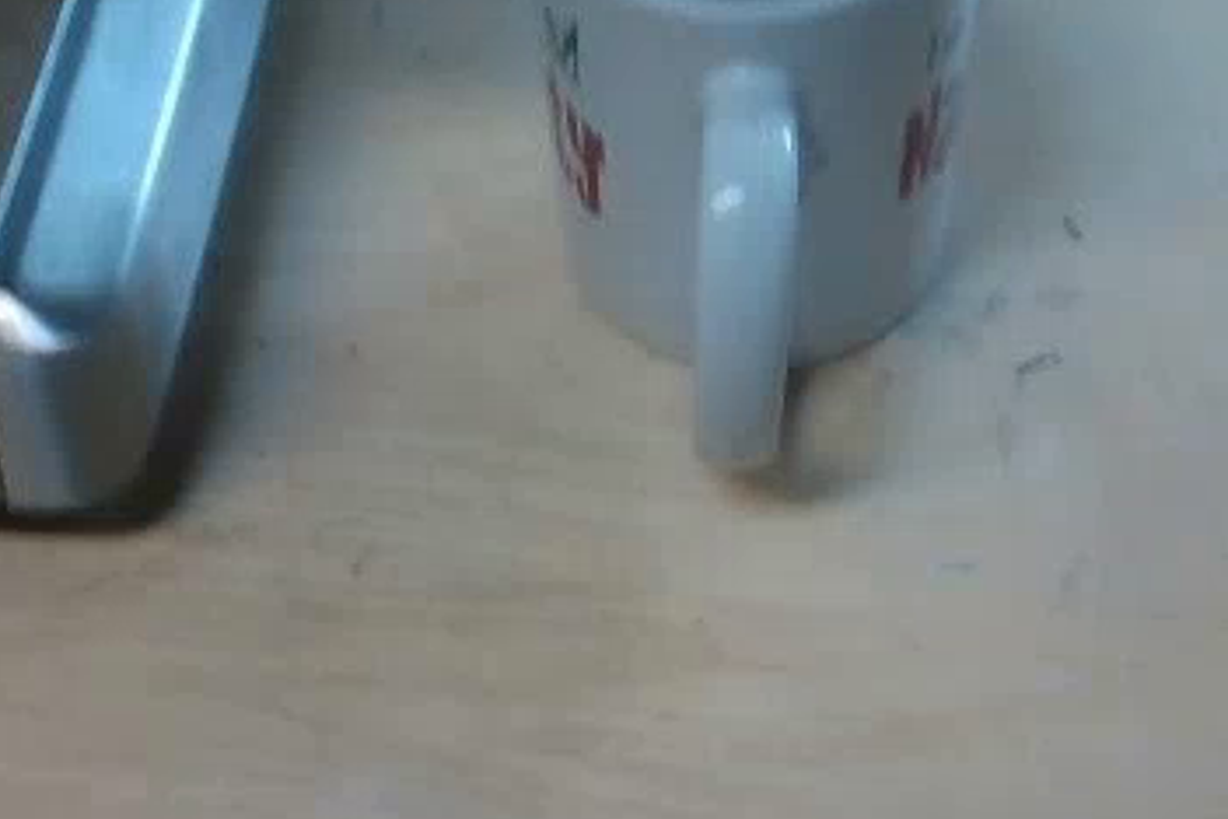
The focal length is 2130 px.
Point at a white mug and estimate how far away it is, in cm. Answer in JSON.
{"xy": [760, 43], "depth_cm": 35.6}
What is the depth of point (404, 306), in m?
0.45
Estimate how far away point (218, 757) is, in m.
0.39
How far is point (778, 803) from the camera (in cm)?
37.8
